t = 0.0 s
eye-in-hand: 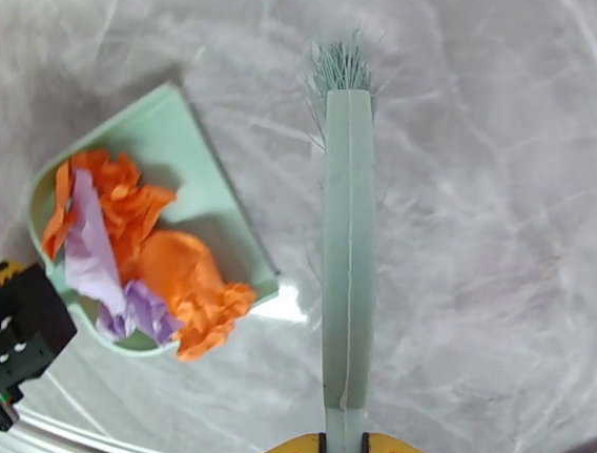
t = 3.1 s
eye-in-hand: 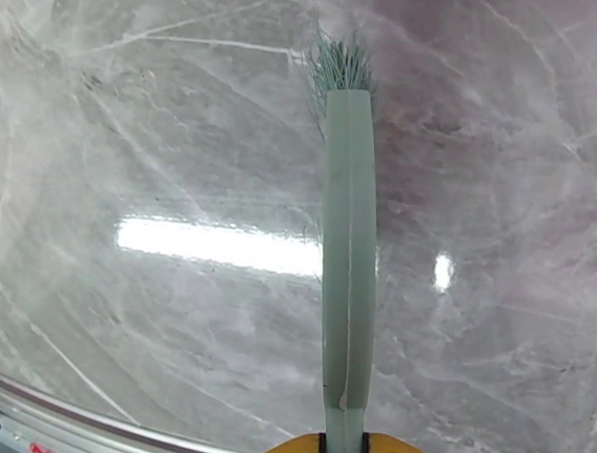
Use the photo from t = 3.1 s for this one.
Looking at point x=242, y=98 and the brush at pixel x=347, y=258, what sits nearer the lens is the brush at pixel x=347, y=258.
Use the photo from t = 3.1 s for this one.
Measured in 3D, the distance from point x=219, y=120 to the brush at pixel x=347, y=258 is 156 millimeters.
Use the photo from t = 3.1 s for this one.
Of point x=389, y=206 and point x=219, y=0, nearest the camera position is point x=219, y=0.
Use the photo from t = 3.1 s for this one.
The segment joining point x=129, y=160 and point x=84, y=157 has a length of 33 millimeters.
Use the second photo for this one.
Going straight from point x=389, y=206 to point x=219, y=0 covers 133 millimeters.
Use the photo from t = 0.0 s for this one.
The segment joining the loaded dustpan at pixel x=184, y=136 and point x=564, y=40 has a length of 251 millimeters.
